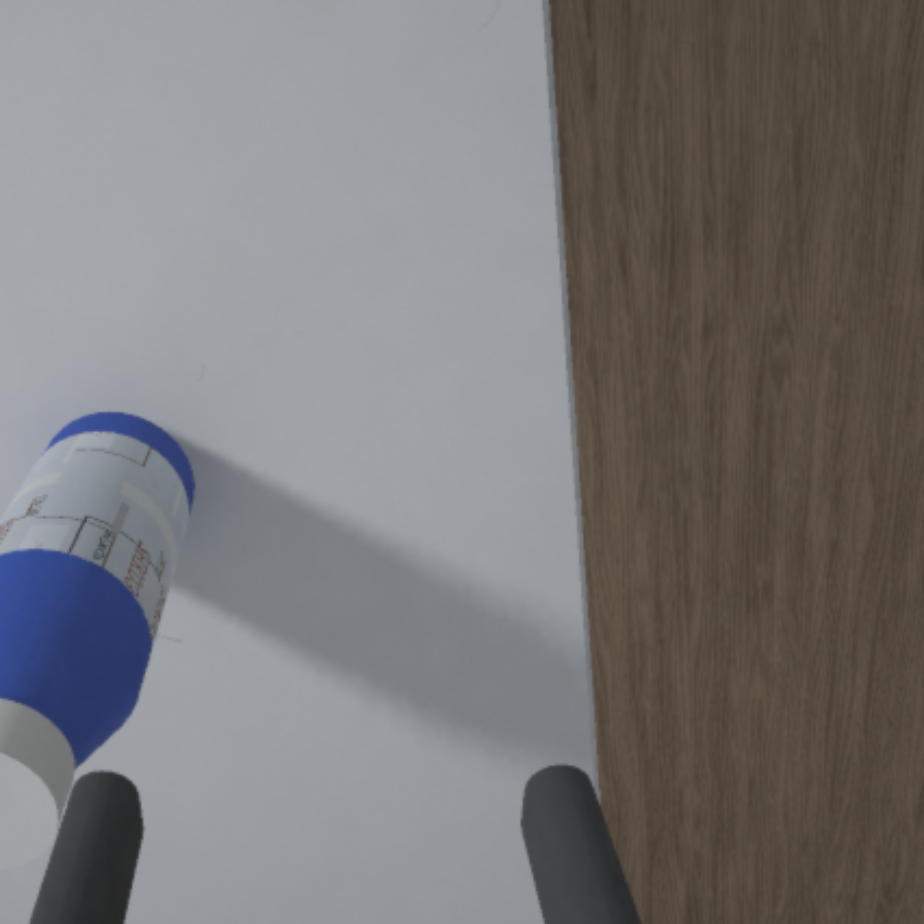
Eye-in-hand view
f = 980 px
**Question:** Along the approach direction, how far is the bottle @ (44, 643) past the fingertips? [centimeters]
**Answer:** 7.9

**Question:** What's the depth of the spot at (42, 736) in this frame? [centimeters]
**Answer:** 17.7

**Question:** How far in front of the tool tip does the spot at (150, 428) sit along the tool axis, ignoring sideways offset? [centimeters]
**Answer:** 18.0

